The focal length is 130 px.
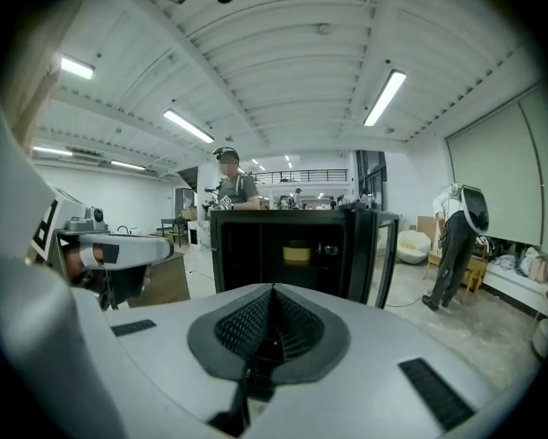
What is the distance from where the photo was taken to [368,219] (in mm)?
256

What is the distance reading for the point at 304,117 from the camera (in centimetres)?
223.4

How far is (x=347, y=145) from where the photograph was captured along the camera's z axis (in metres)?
2.83

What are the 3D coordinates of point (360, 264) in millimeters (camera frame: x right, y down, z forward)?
(206, 106, 273)

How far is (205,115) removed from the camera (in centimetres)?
204.2

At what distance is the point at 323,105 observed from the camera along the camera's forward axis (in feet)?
6.03

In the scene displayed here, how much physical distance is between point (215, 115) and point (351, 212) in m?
3.00

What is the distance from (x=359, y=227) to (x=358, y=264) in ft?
0.30

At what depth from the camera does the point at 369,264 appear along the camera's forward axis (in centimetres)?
26.5

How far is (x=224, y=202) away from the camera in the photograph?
3.703 ft

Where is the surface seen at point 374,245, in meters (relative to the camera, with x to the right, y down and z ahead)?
(0.231, 0.060, 0.257)

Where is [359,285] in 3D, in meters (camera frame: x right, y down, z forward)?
(0.214, 0.165, 0.277)

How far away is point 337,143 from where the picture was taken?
288.8 cm

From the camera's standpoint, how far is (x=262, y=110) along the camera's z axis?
206.7cm

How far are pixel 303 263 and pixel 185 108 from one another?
3032 mm

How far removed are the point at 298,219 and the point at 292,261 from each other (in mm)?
242

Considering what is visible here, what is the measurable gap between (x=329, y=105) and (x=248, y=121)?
154.3 centimetres
